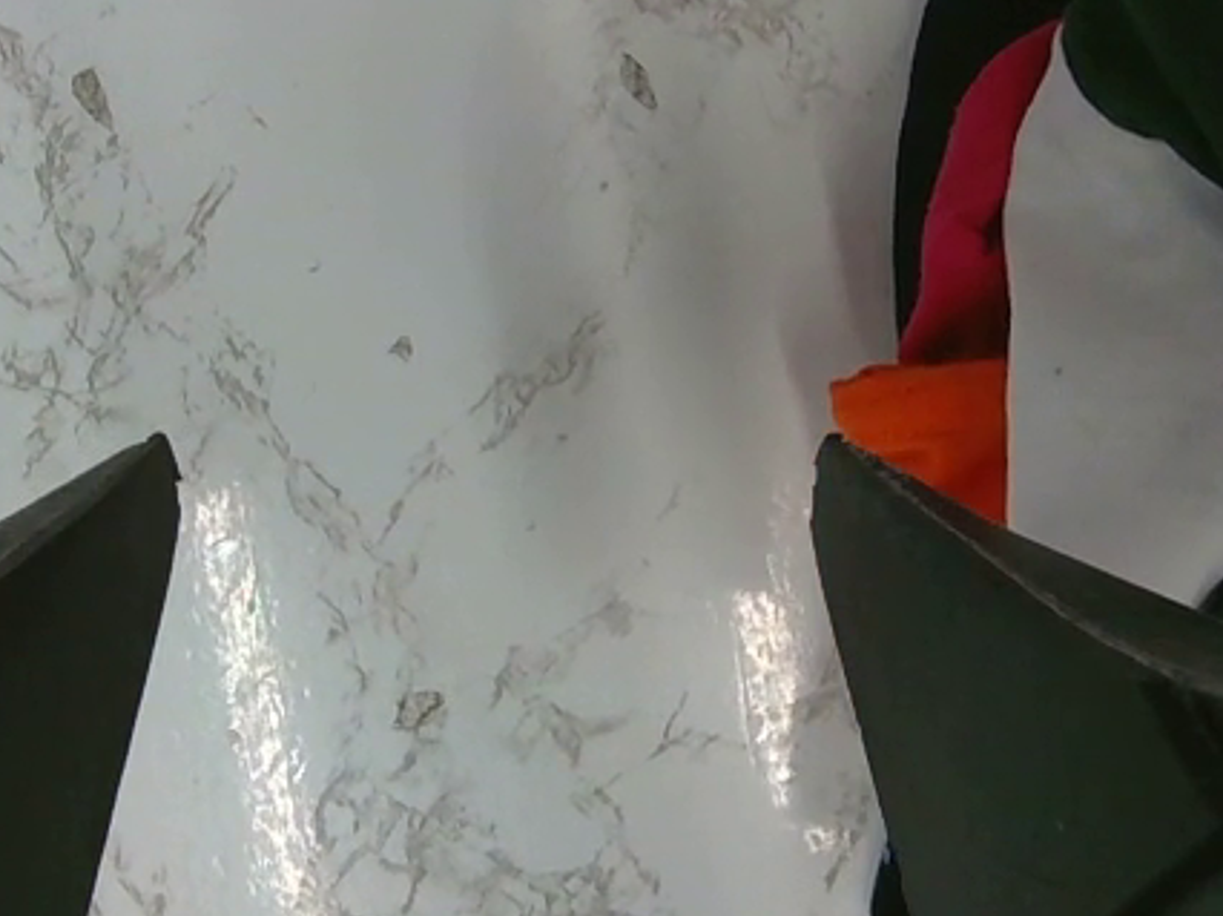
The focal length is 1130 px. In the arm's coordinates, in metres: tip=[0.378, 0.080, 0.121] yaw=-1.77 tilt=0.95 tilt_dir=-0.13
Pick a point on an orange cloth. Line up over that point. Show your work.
Orange cloth: at (934, 420)
Where the gripper would land: (541, 444)
Error right in the picture ≈ 0.072 m
Error up in the picture ≈ 0.005 m
Picture right, in the arm's axes = (cos(yaw), sin(yaw)) = (cos(-1.77), sin(-1.77)) = (-0.198, -0.980)
Picture up, in the arm's axes = (-sin(yaw), cos(yaw)) = (0.980, -0.198)
Move = error right × picture right + error up × picture up = 0.072 × (-0.198, -0.980) + 0.005 × (0.980, -0.198) = (-0.009, -0.072) m
Goal = tip + move = (0.378, 0.080) + (-0.009, -0.072) = (0.369, 0.008) m
Length of the move = √((-0.009)² + (-0.072)²) = 0.073 m
Lined up already (within 0.02 m)? 0.073 ≥ 0.02, so no
